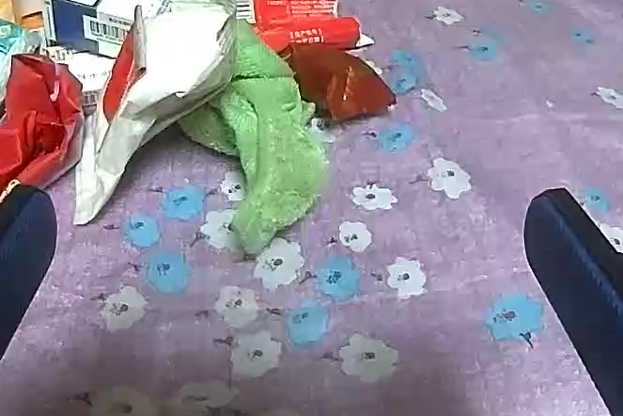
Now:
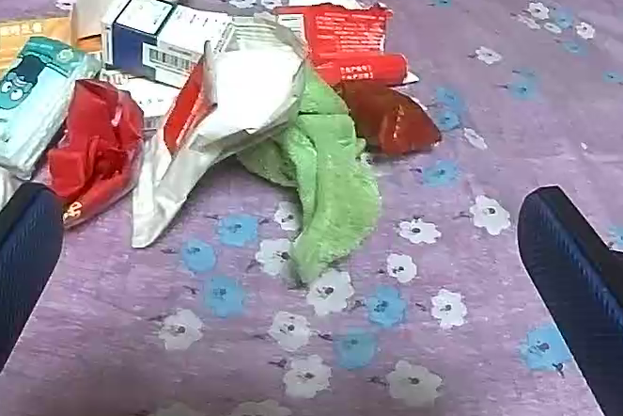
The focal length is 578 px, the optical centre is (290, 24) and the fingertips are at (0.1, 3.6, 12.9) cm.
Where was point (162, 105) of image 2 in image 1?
[103, 78]
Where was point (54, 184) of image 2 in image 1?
out of view
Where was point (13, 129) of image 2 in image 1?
out of view
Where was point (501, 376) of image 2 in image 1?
[464, 348]
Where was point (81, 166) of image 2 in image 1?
[18, 142]
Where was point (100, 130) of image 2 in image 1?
[37, 105]
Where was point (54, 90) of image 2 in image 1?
out of view
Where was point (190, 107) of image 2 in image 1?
[125, 75]
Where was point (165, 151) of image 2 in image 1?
[104, 123]
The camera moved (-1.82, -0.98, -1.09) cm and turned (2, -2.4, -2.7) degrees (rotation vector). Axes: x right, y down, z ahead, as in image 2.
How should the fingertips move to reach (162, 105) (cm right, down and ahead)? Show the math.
In image 1: (103, 78)
Lens distortion: too large to triangulate
Depth by eye ≈ 33.0 cm
Right of the camera ≈ -7.5 cm
Down from the camera ≈ 4.7 cm
Offset = (right, down, depth) - fingertips = (-7.5, 4.7, 33.0) - (0.1, 3.6, 12.9) = (-7.6, 1.1, 20.1) cm
Is that point where the fingertips would close? no
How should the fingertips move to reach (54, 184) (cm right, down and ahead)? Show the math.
In image 1: out of view, so can't triangulate
Depth by eye ≈ 25.0 cm
Right of the camera ≈ -11.2 cm
Down from the camera ≈ 7.6 cm
Offset = (right, down, depth) - fingertips = (-11.2, 7.6, 25.0) - (0.1, 3.6, 12.9) = (-11.3, 4.0, 12.1) cm
Is that point where the fingertips would close? no
